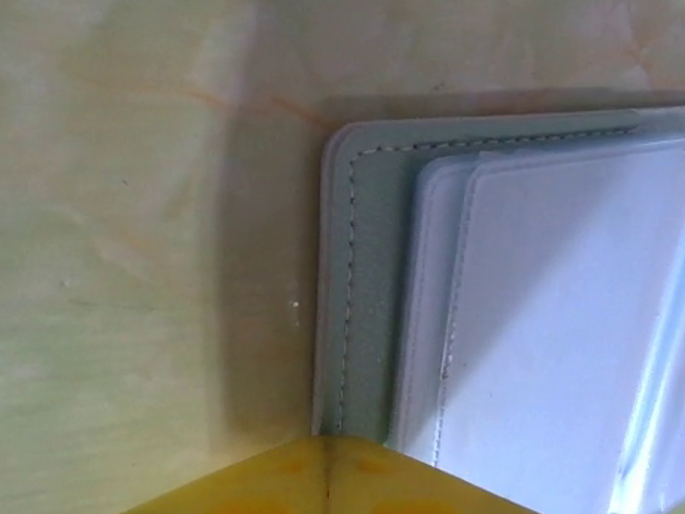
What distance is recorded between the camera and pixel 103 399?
0.244 feet

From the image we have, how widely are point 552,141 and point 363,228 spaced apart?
37mm

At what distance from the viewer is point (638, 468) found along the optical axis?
0.144 m

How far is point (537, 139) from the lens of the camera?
95mm

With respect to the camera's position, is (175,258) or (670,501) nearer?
(175,258)

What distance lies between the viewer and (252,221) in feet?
0.250

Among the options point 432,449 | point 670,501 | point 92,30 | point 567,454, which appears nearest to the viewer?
point 92,30

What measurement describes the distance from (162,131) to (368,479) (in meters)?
0.051

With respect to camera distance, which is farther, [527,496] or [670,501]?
[670,501]

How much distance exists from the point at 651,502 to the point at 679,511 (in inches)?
1.78

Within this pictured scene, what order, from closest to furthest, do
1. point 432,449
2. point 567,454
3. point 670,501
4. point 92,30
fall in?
1. point 92,30
2. point 432,449
3. point 567,454
4. point 670,501

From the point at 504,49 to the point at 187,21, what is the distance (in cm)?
4.7

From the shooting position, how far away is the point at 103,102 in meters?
0.062

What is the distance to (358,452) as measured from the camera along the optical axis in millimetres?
84

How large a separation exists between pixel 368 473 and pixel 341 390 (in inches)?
0.64

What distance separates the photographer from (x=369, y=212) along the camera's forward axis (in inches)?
3.28

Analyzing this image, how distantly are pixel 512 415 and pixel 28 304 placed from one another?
8.6 centimetres

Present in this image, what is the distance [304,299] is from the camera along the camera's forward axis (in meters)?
0.085

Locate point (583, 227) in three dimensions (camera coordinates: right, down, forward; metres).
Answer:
(0.043, -0.005, 0.104)

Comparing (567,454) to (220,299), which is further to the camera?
(567,454)

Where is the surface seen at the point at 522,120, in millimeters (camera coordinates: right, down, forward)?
(28, -21, 92)

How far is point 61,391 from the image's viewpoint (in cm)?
7.1

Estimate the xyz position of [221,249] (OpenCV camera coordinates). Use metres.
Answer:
(-0.016, -0.001, 0.075)
